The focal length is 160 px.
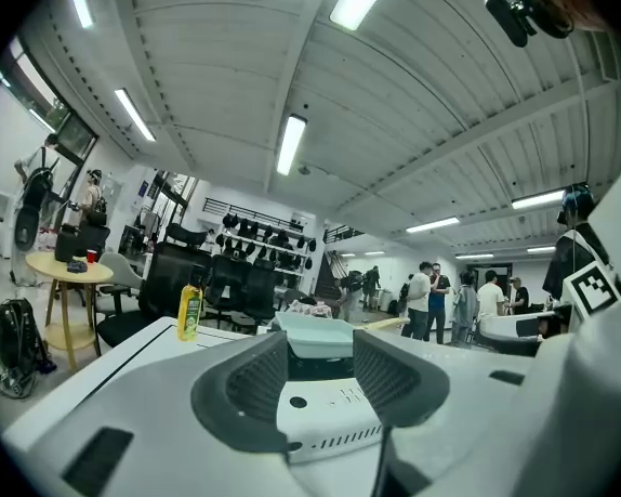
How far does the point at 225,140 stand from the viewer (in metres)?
2.317

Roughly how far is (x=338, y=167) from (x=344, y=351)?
2.822m

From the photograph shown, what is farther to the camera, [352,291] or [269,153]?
[352,291]

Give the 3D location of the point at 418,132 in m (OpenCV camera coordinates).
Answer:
(1.247, -1.381, 1.464)

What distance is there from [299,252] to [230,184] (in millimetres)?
2318

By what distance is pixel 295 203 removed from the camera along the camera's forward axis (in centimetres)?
398.8

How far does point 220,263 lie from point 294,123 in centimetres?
180.2

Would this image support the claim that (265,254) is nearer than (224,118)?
No

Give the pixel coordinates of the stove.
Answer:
[328,412]

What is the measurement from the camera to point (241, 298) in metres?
1.942

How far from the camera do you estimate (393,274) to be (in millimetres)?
5088

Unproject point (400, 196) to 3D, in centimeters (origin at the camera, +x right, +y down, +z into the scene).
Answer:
(174.8, -102.5, 284.3)

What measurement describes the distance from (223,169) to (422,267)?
4.478m

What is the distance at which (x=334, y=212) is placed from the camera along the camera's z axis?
13.744 ft

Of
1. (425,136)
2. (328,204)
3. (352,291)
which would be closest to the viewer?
(425,136)

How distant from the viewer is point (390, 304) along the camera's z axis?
481.1cm

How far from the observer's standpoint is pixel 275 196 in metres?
3.858

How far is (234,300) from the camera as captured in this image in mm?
1898
